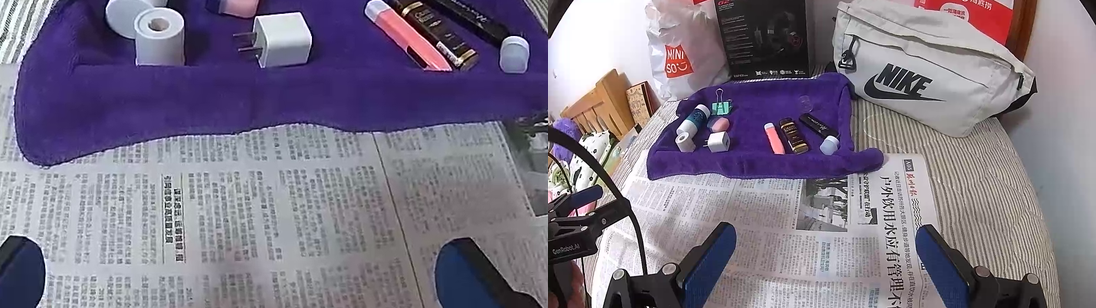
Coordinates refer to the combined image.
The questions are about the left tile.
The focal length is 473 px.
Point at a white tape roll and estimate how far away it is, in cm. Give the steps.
Location: (160, 36)
Opposite edges: (134, 37), (184, 36)
Size in the image = √((184 − 134)² + (37 − 36)²) = 50 px
True size ≈ 2.8 cm
Depth = focal length × true size / size in the image = 473 × 2.8 / 50 = 26.5 cm
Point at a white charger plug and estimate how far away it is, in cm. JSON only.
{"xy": [283, 50], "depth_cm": 27.7}
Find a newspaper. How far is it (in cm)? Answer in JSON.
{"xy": [216, 264], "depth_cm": 21.4}
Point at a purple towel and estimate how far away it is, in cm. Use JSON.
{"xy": [324, 96], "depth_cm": 25.4}
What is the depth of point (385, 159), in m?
0.263
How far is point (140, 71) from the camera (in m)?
0.236
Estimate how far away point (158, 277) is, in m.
0.206
